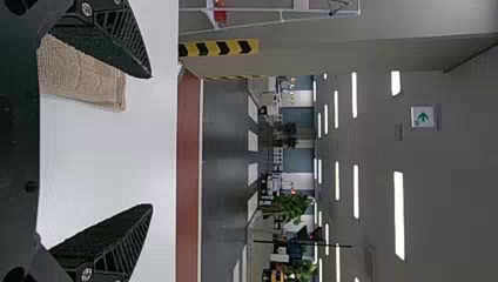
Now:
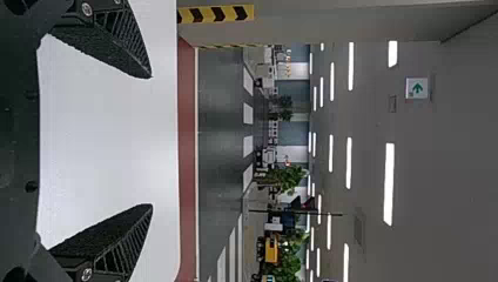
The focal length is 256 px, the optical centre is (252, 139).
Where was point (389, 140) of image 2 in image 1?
[397, 168]
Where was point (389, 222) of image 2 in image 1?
[402, 256]
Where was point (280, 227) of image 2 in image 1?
[286, 258]
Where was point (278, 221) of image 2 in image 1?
[285, 251]
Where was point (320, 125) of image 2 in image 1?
[325, 152]
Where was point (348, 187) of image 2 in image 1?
[356, 216]
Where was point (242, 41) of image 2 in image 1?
[247, 73]
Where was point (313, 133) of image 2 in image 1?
[318, 160]
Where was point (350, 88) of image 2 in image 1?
[354, 116]
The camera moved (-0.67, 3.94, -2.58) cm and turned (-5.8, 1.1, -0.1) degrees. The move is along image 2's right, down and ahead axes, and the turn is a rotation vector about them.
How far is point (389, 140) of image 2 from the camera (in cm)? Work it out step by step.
In image 1: (397, 168)
Lens distortion: small
With the camera's turn undone = (397, 168) rotated by (5.8, -1.1, 0.1) degrees = (390, 142)
Parallax in y = 142 - 140 = 2 px, too small to triangulate
Estimated depth ≈ 396.8 cm
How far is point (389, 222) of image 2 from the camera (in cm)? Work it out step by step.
In image 1: (402, 256)
Lens distortion: small
With the camera's turn undone = (402, 256) rotated by (5.8, -1.1, 0.1) degrees = (390, 225)
Parallax in y = 225 - 222 = 3 px, too small to triangulate
Estimated depth ≈ 389.5 cm
